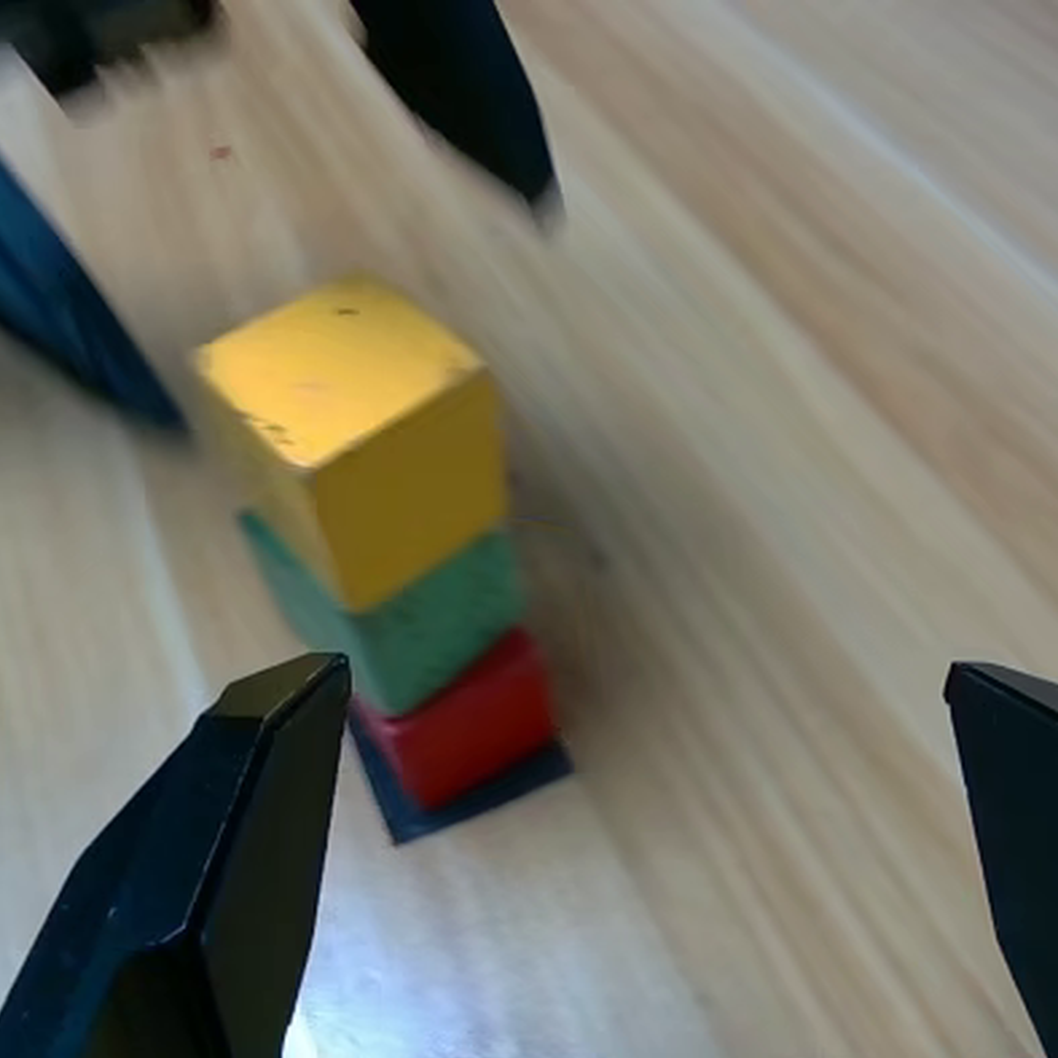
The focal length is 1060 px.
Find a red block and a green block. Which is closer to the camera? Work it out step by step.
Red block: pixel (487, 723), depth ≈ 25.4 cm
Green block: pixel (417, 643), depth ≈ 22.4 cm
Comparison: 22.4 < 25.4
Answer: green block
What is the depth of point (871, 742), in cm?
26.5
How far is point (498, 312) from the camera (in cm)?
37.4
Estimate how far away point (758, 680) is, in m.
0.279
